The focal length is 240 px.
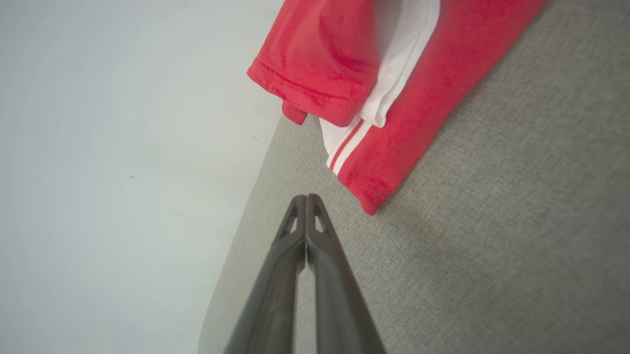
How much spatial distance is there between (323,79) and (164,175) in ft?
1.600

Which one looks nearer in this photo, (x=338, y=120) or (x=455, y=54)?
(x=455, y=54)

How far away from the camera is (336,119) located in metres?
0.176

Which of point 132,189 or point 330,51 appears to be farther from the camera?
point 132,189

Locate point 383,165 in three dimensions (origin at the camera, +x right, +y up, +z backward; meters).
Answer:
(0.047, 0.022, -0.170)

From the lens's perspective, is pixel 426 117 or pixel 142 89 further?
pixel 142 89

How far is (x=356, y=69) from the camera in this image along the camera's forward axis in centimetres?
15.6

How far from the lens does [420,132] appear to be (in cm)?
15.4

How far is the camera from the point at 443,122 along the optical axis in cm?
15.3

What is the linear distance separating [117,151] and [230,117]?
236 mm

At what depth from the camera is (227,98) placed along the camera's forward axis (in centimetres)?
49.5

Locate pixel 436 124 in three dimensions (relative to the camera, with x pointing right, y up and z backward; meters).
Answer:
(0.075, 0.046, -0.151)

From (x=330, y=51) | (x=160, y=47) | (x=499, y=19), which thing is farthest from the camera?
(x=160, y=47)

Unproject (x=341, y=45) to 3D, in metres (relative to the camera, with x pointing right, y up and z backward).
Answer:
(0.016, 0.092, -0.146)

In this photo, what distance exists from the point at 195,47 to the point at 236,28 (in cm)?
8.4

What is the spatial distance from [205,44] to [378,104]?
0.447 m

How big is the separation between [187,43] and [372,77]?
17.63 inches

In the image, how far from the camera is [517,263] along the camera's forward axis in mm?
103

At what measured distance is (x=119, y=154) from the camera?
486 millimetres

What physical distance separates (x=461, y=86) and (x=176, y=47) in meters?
0.505

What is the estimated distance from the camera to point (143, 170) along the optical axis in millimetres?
510

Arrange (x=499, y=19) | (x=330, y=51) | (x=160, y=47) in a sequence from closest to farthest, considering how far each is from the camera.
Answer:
(x=499, y=19) → (x=330, y=51) → (x=160, y=47)

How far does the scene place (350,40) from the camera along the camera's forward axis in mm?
142
